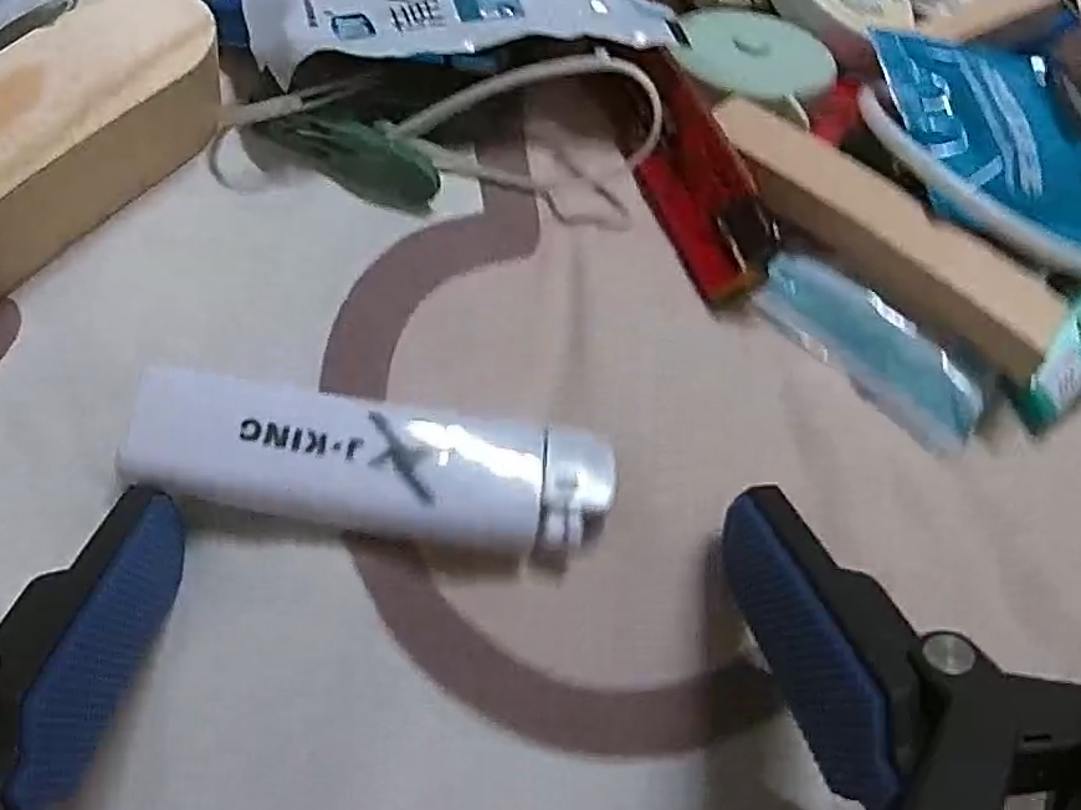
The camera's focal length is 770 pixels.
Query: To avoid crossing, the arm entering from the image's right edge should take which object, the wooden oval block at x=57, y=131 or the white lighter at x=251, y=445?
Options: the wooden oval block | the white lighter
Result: the white lighter
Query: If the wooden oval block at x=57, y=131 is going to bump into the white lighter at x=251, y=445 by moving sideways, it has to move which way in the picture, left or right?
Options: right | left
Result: right
